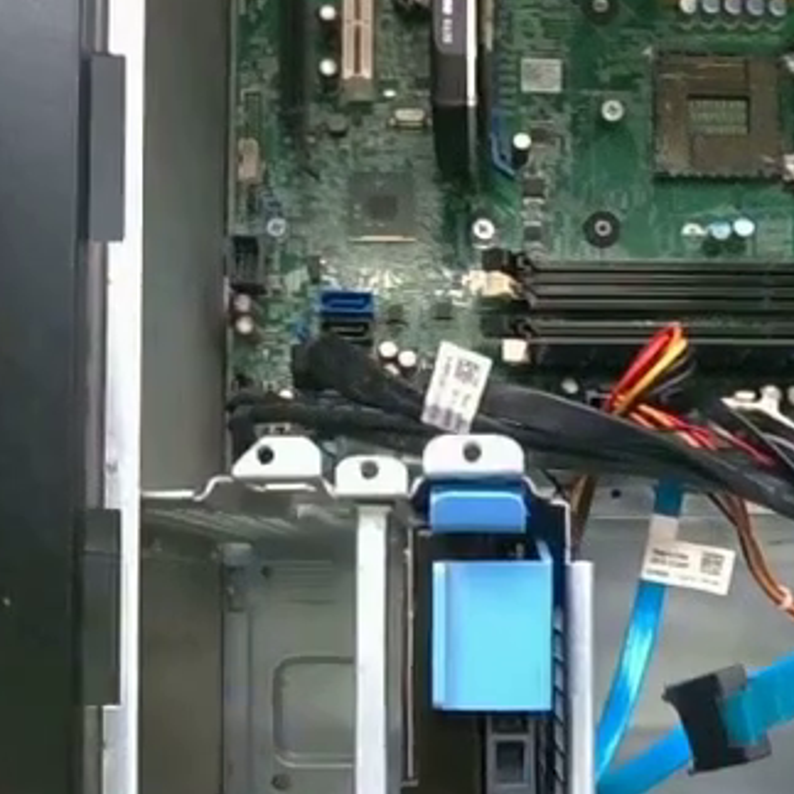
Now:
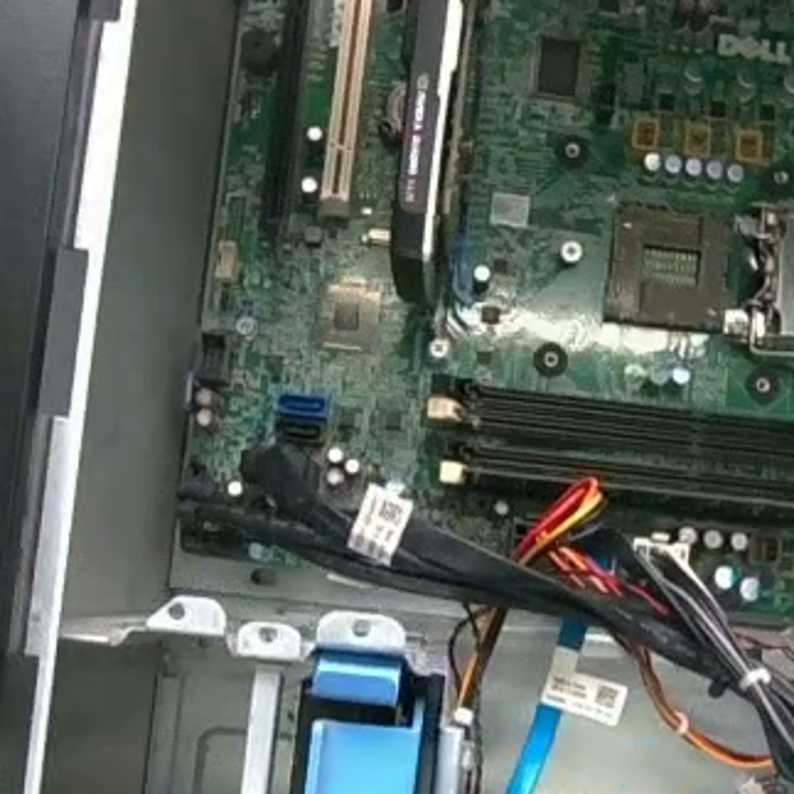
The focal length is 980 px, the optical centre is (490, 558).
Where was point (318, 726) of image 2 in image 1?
[439, 568]
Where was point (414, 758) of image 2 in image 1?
[548, 593]
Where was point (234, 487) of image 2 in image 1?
[285, 393]
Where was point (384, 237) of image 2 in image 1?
[413, 116]
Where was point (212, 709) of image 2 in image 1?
[285, 640]
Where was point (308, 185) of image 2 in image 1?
[327, 68]
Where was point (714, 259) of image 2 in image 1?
[764, 102]
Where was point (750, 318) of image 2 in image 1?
out of view
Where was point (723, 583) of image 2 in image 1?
out of view
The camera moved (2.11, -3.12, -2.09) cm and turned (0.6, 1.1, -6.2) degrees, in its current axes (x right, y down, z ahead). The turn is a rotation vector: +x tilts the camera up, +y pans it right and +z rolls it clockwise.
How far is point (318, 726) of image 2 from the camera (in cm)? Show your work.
Same point in image 1: (439, 568)
Lens distortion: small
Without the rotation = (439, 568) rotated by (-0.6, -1.1, 6.2) degrees = (419, 572)
Disparity in y = 572 - 726 = -154 px
Pixels from centre = 572 - 558 = 14 px
Depth = (focal length * move down - pixels from centre * move ahead) / disparity = (980 * (-3.12) - 14 * (-2.09)) / (-154) = (-3057.6 - (-29.26)) / (-154) = -3028.34 / (-154) = 19.7 cm
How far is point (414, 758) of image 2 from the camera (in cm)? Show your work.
Same point in image 1: (548, 593)
Lens distortion: small
Without the rotation = (548, 593) rotated by (-0.6, -1.1, 6.2) degrees = (525, 608)
Disparity in y = 608 - 758 = -150 px
Pixels from centre = 608 - 558 = 50 px
Depth = (focal length * move down - pixels from centre * move ahead) / disparity = (980 * (-3.12) - 50 * (-2.09)) / (-150) = (-3057.6 - (-104.5)) / (-150) = -2953.1 / (-150) = 19.7 cm
